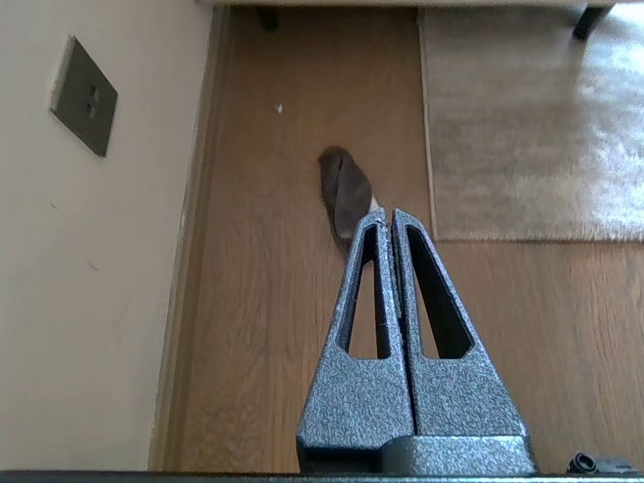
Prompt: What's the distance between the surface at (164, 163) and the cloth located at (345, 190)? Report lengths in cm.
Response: About 29.0 centimetres.

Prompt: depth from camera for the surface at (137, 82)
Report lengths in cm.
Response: About 56.5 centimetres.

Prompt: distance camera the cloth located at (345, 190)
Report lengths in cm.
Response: It's about 75.7 centimetres away.

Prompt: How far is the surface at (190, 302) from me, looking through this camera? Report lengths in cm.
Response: About 70.7 centimetres from the camera.

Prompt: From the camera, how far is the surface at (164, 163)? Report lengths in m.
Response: 0.641 metres or so.

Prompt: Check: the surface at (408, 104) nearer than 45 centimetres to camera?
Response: No.

